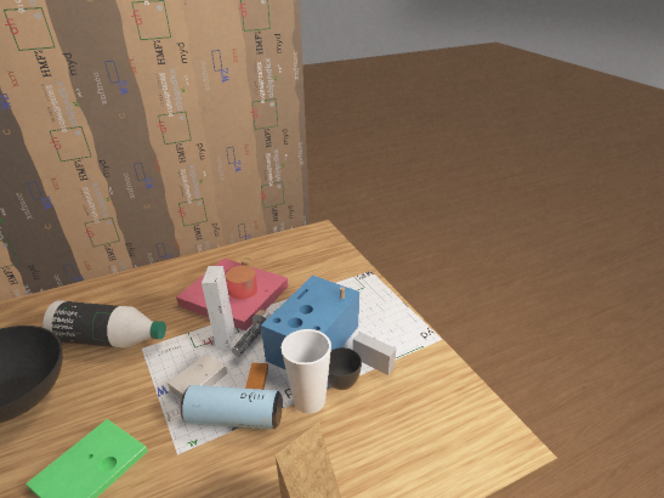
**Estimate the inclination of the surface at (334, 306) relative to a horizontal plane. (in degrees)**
1°.

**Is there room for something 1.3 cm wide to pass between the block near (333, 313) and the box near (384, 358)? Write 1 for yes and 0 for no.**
1

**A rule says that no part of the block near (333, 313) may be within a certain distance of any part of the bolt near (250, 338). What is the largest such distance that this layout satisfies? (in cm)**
2.7 cm.

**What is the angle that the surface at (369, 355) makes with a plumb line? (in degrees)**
1°.

